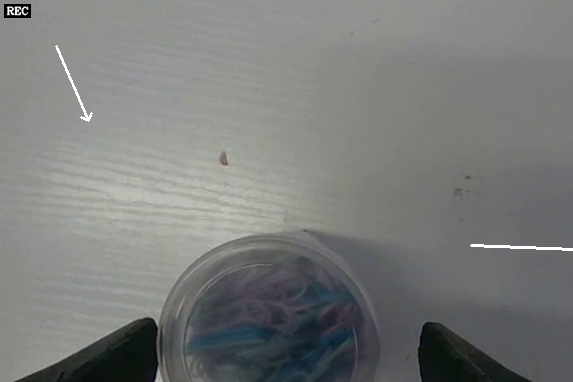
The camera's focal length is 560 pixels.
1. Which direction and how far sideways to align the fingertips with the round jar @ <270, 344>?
0.003 meters to the left
